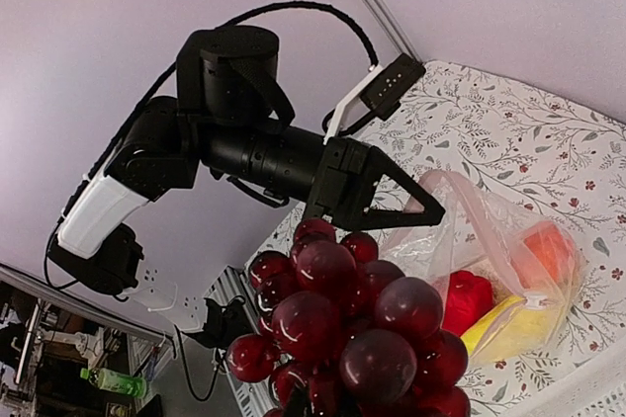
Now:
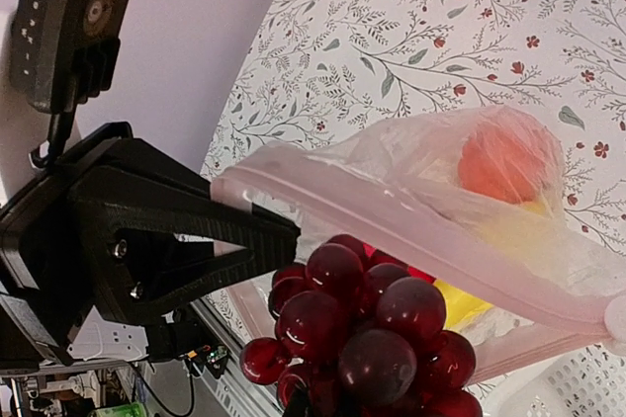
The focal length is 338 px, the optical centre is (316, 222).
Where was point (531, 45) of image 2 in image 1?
[588, 188]
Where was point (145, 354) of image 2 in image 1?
[201, 329]
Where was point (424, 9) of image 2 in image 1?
[520, 139]
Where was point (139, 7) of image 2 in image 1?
[300, 53]
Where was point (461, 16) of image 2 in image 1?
[545, 153]
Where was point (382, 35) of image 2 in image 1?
[483, 149]
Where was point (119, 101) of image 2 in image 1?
hidden
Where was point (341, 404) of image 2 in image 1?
on the gripper
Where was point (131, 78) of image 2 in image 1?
hidden
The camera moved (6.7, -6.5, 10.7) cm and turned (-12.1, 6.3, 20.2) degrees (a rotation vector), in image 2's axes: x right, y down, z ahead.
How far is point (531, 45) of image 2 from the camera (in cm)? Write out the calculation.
In image 1: (588, 188)
Lens distortion: too large to triangulate
Depth ≈ 28.6 cm
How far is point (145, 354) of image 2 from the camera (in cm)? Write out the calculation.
In image 1: (201, 329)
Lens distortion: too large to triangulate
Depth ≈ 47.0 cm
